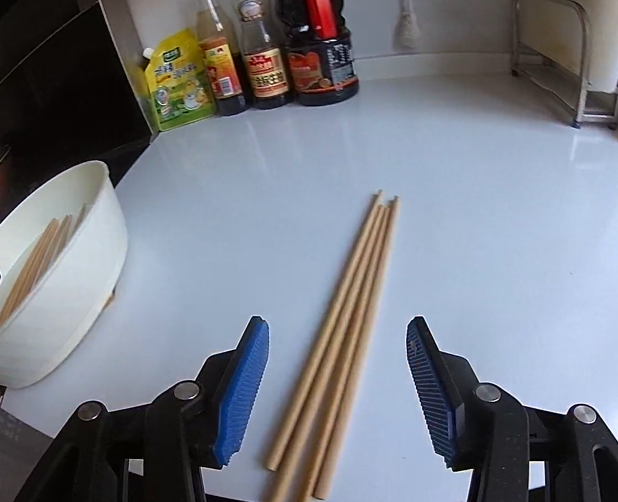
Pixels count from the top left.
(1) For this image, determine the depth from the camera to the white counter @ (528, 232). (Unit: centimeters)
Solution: 23 centimeters.
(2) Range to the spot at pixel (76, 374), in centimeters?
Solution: 23 centimeters.
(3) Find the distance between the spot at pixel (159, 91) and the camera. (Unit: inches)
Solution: 21 inches.
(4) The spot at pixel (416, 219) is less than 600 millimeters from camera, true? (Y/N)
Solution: Y.
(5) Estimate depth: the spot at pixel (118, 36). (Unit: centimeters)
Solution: 44 centimeters.
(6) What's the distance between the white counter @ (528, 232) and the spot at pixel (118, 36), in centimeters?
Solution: 66 centimeters.
